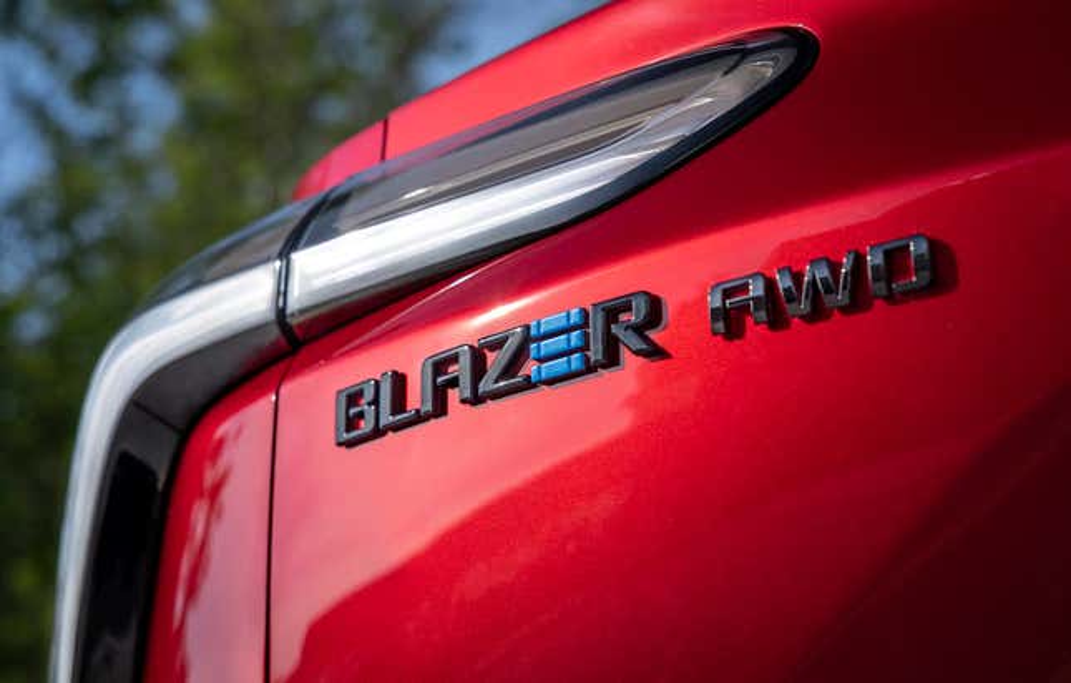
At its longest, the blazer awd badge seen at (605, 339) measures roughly 290 mm.
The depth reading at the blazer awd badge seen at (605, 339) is 828 mm.
